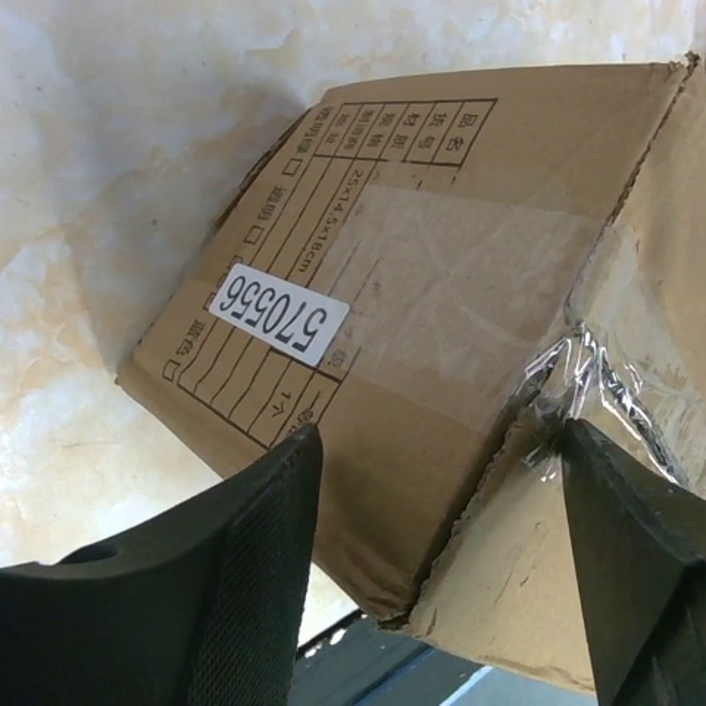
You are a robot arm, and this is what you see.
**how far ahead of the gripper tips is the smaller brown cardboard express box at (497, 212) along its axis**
Around 4.8cm

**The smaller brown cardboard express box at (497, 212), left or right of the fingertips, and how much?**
1.3cm to the right

